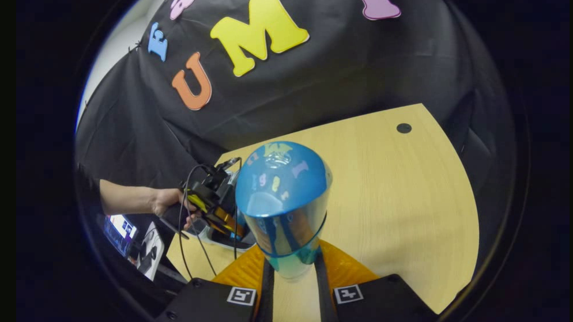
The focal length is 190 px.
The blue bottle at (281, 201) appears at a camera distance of 6.0 cm.
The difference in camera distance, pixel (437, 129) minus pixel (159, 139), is -43.8 cm.
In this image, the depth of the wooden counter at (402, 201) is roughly 35.4 cm.
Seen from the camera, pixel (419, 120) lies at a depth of 51.7 cm.
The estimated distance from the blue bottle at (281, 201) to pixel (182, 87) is 96.5 cm.
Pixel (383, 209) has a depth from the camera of 36.5 cm.
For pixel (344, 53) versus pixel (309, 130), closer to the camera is pixel (344, 53).
